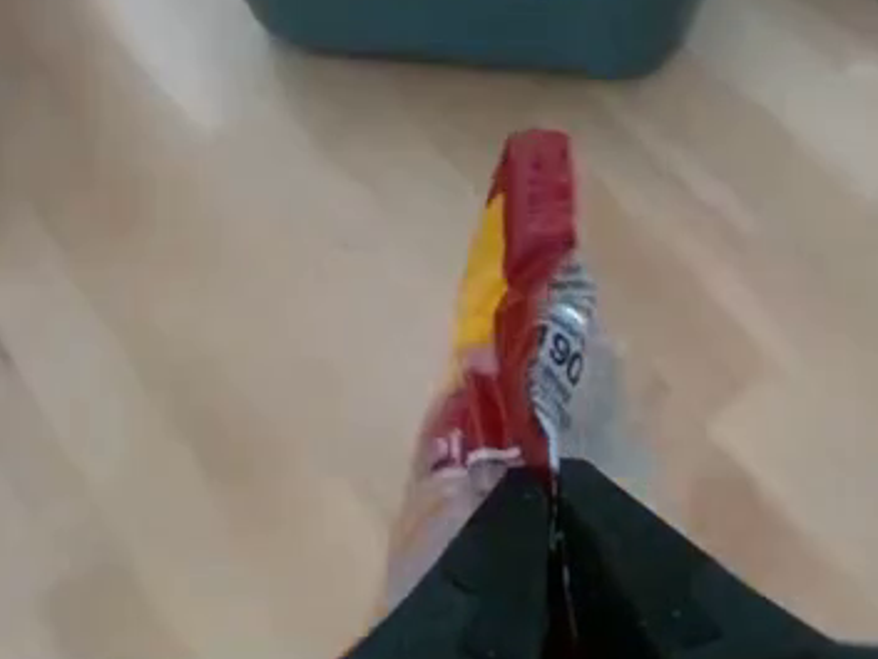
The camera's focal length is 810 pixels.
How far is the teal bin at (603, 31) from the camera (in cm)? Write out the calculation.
Actual size: about 22.6 cm
Edges: (247, 0), (700, 0)
Size in the image = 700 - 247 = 453 px
Distance = focal length * actual size / size in the image = 810 * 22.6 / 453 = 40.4 cm
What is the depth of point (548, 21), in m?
0.377
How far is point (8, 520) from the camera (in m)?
0.363
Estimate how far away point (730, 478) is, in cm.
34.2
